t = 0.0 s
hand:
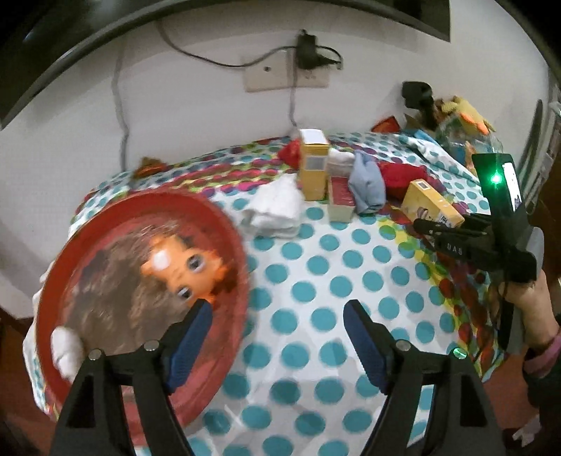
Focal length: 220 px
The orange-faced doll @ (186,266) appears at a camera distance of 17.6 centimetres.
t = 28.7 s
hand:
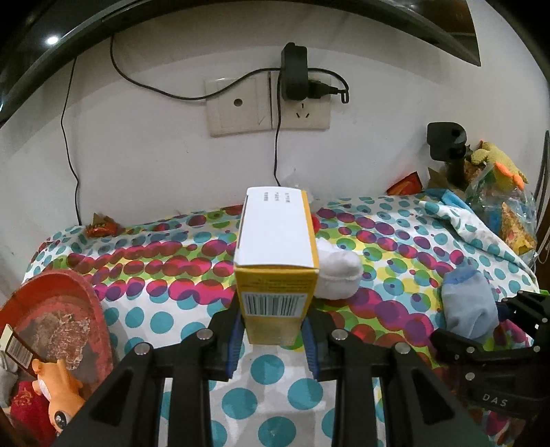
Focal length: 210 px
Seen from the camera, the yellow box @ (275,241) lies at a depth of 7.5 centimetres.
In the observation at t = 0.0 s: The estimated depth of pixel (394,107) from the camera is 41.2 centimetres.
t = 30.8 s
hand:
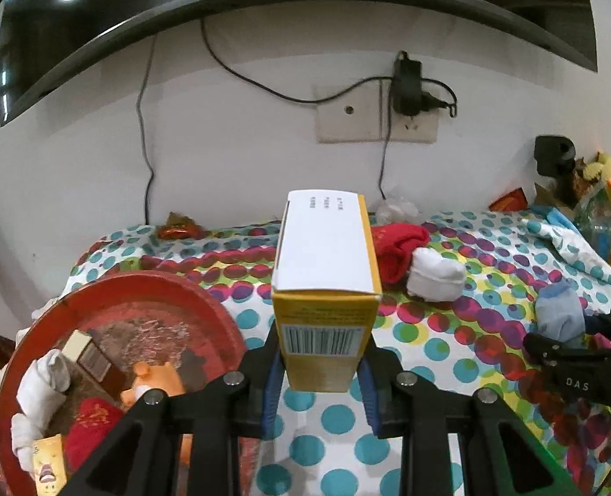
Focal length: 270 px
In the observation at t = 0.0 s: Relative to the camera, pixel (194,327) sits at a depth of 8.5 centimetres.
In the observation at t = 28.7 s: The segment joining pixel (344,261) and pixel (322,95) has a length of 23.0 centimetres.
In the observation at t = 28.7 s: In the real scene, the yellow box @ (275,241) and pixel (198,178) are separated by 25.5 centimetres, point to point.
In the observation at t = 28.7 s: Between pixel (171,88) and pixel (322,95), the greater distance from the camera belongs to pixel (322,95).
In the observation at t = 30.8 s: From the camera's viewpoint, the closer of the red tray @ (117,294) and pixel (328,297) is pixel (328,297).
